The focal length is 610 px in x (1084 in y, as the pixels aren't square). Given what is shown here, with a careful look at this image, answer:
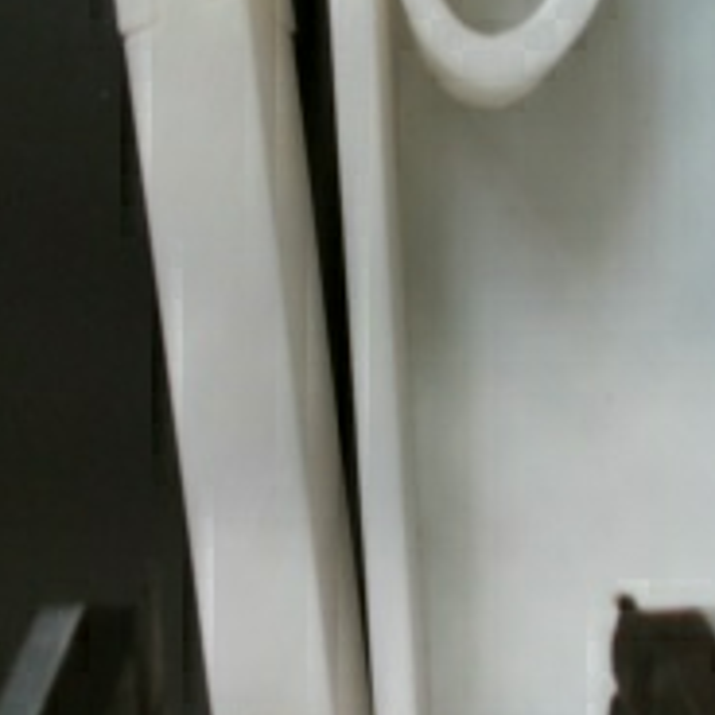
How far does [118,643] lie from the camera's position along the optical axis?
3.05 inches

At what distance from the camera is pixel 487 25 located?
111 mm

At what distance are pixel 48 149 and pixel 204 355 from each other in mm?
60

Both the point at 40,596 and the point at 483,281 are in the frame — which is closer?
the point at 483,281

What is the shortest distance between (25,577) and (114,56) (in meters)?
0.070

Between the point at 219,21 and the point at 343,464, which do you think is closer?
the point at 219,21

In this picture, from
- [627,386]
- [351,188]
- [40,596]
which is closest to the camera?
[351,188]

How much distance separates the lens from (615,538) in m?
0.117

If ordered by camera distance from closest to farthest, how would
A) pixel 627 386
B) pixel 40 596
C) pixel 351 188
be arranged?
pixel 351 188, pixel 627 386, pixel 40 596

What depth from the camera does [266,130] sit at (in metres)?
0.096

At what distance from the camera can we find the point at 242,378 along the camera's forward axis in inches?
3.83

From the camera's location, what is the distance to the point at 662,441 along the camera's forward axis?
4.51 inches

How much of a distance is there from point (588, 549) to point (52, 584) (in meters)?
0.116

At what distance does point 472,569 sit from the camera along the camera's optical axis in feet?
0.397

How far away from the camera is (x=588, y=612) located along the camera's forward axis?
119mm

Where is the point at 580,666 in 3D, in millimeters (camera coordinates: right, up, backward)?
(43, -33, -120)

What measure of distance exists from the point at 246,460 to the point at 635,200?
2.88 inches

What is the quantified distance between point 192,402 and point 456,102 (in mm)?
56

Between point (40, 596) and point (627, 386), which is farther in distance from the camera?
point (40, 596)

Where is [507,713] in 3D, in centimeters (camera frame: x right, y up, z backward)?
(2.9, -3.9, -12.3)

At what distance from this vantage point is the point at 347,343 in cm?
12.5

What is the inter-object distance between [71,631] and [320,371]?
51mm

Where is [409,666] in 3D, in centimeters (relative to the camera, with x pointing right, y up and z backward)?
(0.8, -2.8, -9.9)
